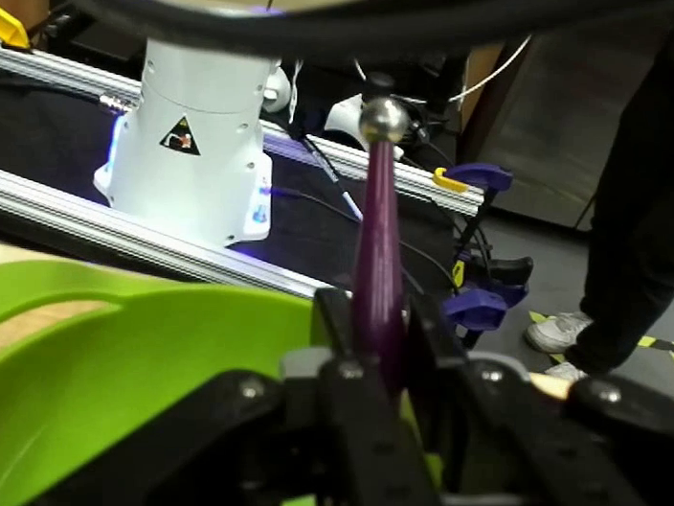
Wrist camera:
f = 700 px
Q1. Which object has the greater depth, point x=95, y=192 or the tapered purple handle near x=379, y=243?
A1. point x=95, y=192

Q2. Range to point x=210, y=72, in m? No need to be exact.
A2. 0.56 m

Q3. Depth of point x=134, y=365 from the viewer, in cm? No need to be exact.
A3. 24 cm

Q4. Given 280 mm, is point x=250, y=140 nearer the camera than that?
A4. no

